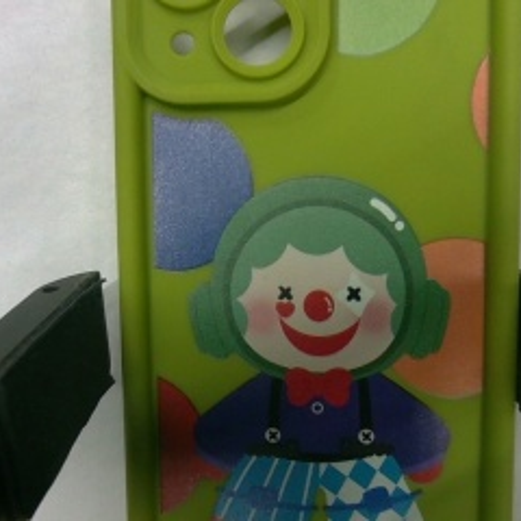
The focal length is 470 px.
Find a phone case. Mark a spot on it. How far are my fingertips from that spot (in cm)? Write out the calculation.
Where the fingertips would meet: pixel (304, 291), depth ≈ 11.4 cm
Phone case: pixel (318, 113), depth ≈ 8.0 cm
Ahead = object depth - fingertip depth = 8.0 - 11.4 = -3.4 cm
Right of the fingertips ≈ -0.1 cm
Down from the fingertips ≈ -3.2 cm
Straight-line distance = sqrt(ahead^2 + right^2 + down^2) = sqrt((-3.4)^2 + (-0.1)^2 + (-3.2)^2) = 4.7 cm
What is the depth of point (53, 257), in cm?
10.5
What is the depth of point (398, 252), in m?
0.081
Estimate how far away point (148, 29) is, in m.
0.082
